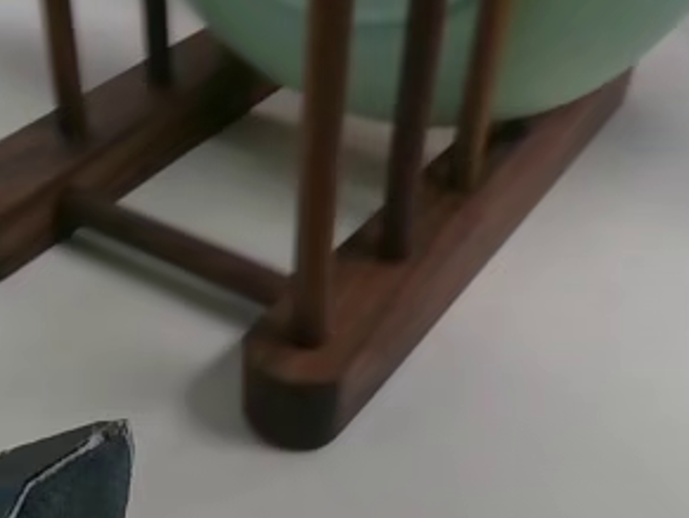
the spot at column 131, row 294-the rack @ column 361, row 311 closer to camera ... The rack @ column 361, row 311.
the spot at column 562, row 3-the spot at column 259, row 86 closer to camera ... The spot at column 562, row 3.
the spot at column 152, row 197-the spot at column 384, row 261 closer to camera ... The spot at column 384, row 261.
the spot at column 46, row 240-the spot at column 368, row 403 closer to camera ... The spot at column 368, row 403.
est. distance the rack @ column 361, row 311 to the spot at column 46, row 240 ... 91 mm.
